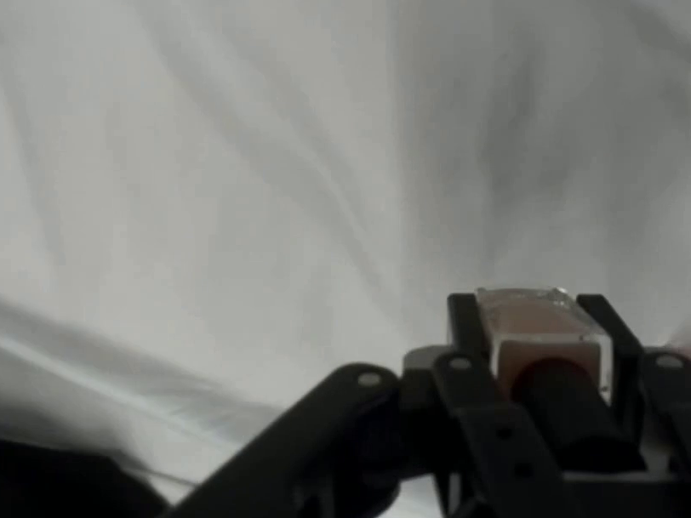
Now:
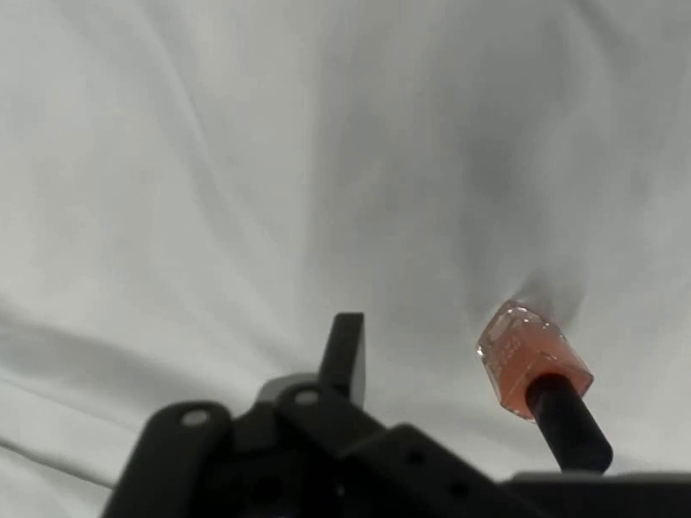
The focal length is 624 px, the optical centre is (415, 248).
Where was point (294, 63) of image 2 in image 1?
[437, 164]
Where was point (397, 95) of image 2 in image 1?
[532, 176]
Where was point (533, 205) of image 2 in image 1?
[675, 255]
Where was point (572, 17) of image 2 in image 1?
out of view
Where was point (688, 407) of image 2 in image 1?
out of view
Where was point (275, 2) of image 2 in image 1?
[415, 117]
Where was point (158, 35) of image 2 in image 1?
[323, 161]
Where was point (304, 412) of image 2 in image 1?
on the gripper
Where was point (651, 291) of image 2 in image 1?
out of view
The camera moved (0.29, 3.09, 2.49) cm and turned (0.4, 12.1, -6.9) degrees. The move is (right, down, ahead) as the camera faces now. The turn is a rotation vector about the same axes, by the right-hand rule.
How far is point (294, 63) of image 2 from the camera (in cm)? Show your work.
Match in image 1: (437, 164)
Lens distortion: small
With the camera's turn undone = (437, 164) rotated by (-0.4, -12.1, 6.9) degrees = (314, 163)
Shift in y = 163 - 63 = 100 px
Pixels from centre = 163 - 248 = -85 px
Depth = (focal length * move down - pixels from centre * move ahead) / shift = (624 * 3.09 - (-85) * 2.49) / 100 = (1928.16 - (-211.65)) / 100 = 2139.81 / 100 = 21.4 cm
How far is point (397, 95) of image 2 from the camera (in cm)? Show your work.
Match in image 1: (532, 176)
Lens distortion: small
With the camera's turn undone = (532, 176) rotated by (-0.4, -12.1, 6.9) degrees = (407, 188)
Shift in y = 188 - 95 = 93 px
Pixels from centre = 188 - 248 = -60 px
Depth = (focal length * move down - pixels from centre * move ahead) / shift = (624 * 3.09 - (-60) * 2.49) / 93 = (1928.16 - (-149.4)) / 93 = 2077.56 / 93 = 22.3 cm
